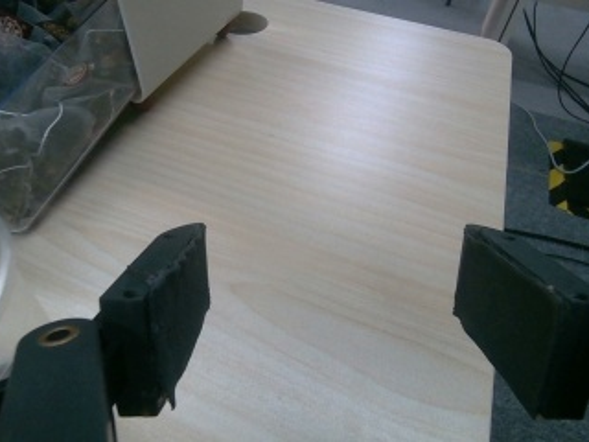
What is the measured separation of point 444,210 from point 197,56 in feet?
0.769

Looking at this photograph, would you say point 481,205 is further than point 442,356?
Yes

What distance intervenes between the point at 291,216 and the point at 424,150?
0.366 ft

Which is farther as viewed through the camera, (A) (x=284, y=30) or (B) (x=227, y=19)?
(A) (x=284, y=30)

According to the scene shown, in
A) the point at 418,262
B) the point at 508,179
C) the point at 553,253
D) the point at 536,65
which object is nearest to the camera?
the point at 418,262

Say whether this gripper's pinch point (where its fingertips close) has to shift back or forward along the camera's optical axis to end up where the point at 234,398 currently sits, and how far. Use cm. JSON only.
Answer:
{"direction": "forward", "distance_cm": 5.6}

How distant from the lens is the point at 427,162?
269 mm

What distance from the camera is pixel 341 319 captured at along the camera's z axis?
0.635 ft

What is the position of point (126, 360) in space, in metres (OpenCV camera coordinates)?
(-0.029, 0.024, 0.069)

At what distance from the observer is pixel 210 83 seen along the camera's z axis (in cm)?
30.9

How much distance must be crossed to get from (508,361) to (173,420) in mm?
135

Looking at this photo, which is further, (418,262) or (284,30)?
(284,30)

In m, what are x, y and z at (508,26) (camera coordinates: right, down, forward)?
(0.775, -0.702, 1.433)

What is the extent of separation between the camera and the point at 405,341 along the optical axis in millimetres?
189

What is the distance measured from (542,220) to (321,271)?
45.19 inches

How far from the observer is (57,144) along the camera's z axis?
0.691ft

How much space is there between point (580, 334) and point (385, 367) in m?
0.125

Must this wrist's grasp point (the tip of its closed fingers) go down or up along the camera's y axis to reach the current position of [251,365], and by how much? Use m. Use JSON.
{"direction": "down", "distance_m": 0.058}

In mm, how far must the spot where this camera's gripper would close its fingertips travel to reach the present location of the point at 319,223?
117

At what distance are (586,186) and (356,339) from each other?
135.2 centimetres

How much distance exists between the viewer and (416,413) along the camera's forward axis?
0.169 meters

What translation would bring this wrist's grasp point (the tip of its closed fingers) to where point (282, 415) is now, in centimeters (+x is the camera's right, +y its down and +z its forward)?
(-1.4, 7.4, 5.3)

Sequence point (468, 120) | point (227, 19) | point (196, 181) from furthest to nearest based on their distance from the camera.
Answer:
1. point (227, 19)
2. point (468, 120)
3. point (196, 181)

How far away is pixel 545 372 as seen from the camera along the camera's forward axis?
6.8 centimetres

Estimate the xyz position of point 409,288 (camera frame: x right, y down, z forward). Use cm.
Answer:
(5.9, 3.5, 20.7)

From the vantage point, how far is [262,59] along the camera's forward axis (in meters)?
0.338

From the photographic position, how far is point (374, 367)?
0.592 feet
